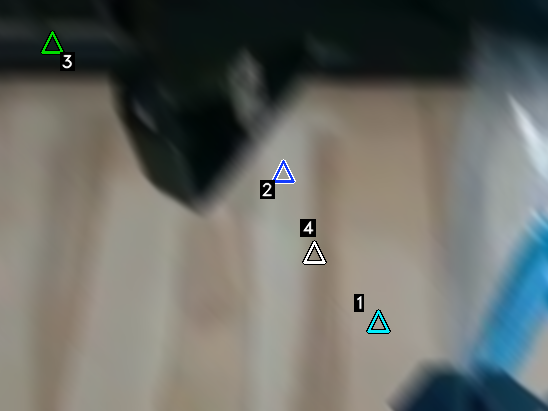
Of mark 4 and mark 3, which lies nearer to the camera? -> Mark 4.
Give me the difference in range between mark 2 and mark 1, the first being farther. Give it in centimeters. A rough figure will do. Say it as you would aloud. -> Seven centimetres.
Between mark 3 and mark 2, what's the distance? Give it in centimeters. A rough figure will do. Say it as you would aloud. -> Seventeen centimetres.
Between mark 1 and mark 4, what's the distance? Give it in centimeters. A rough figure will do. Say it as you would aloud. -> Six centimetres.
